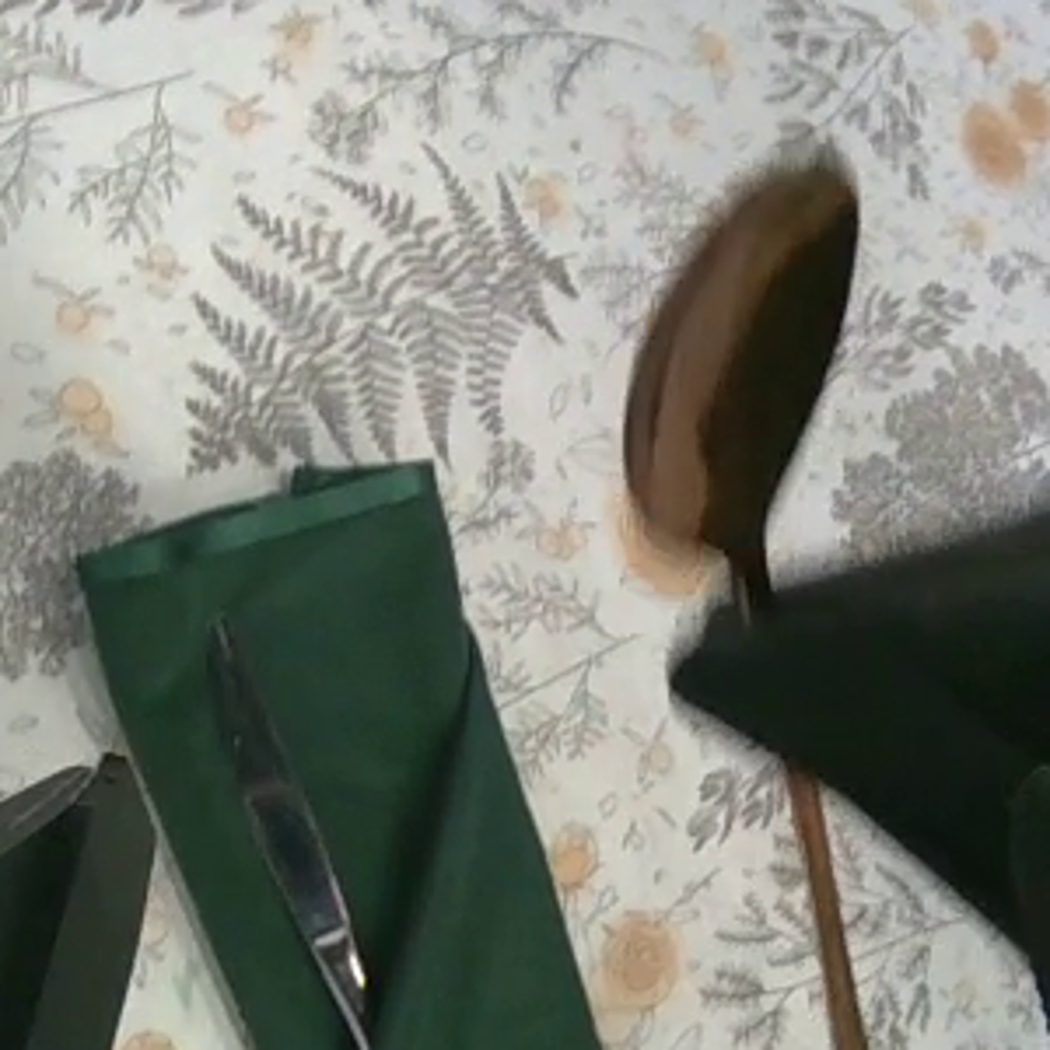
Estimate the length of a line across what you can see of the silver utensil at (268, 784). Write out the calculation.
Actual size ≈ 11.4 cm
Edges: (214, 641), (369, 1046)
Size in pixels = √((369 - 214)² + (1046 - 641)²) = 434 px
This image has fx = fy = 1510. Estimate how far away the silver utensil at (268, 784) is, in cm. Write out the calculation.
Depth = focal length × actual size / size in pixels = 1510 × 11.4 / 434 = 39.7 cm
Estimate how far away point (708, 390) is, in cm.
17.9
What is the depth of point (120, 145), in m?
0.432
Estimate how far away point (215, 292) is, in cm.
43.6
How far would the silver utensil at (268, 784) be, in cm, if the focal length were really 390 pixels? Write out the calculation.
Depth = focal length × actual size / size in pixels = 390 × 11.4 / 434 = 10.2 cm
